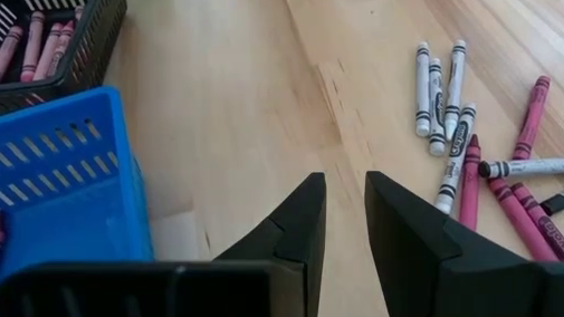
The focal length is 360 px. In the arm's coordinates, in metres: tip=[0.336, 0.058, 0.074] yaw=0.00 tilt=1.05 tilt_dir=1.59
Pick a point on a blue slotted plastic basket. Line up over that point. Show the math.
Blue slotted plastic basket: at (50, 170)
Where the gripper would land: (342, 274)
Error right in the image: about -0.152 m
Error up in the image: about 0.045 m
Image right, in the arm's axes = (cos(yaw), sin(yaw)) = (cos(0.00), sin(0.00)) = (1.000, 0.000)
Image up, in the arm's axes = (-sin(yaw), cos(yaw)) = (0.000, 1.000)
Move = error right * image right + error up * image up = -0.152 * (1.000, 0.000) + 0.045 * (0.000, 1.000) = (-0.152, 0.045) m
Goal = tip + move = (0.336, 0.058) + (-0.152, 0.045) = (0.184, 0.103) m
Distance to move = sqrt((-0.152)^2 + 0.045^2) = 0.159 m
Lined up to begin with (within 0.02 m)? 0.159 >= 0.02, so no
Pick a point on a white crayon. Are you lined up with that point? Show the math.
White crayon: at (459, 48)
Where the gripper would land: (342, 274)
Error right in the image: about 0.093 m
Error up in the image: about 0.158 m
Image right, in the arm's axes = (cos(yaw), sin(yaw)) = (cos(0.00), sin(0.00)) = (1.000, 0.000)
Image up, in the arm's axes = (-sin(yaw), cos(yaw)) = (0.000, 1.000)
Move = error right * image right + error up * image up = 0.093 * (1.000, 0.000) + 0.158 * (0.000, 1.000) = (0.093, 0.158) m
Goal = tip + move = (0.336, 0.058) + (0.093, 0.158) = (0.429, 0.216) m
Distance to move = sqrt(0.093^2 + 0.158^2) = 0.183 m
Lined up (within 0.02 m)? 0.183 >= 0.02, so no
